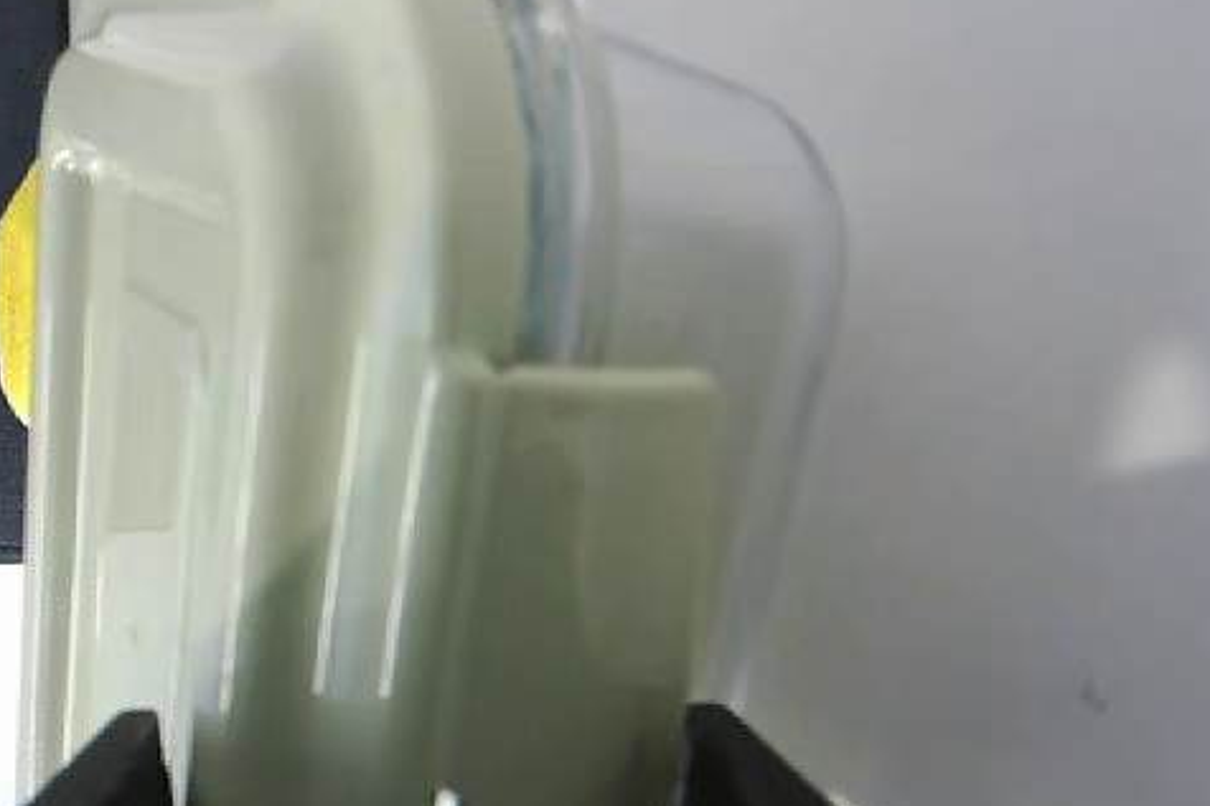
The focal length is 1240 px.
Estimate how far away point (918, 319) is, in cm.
11.4
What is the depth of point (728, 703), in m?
0.14
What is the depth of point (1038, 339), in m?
0.10
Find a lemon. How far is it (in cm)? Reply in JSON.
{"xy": [11, 286], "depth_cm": 25.7}
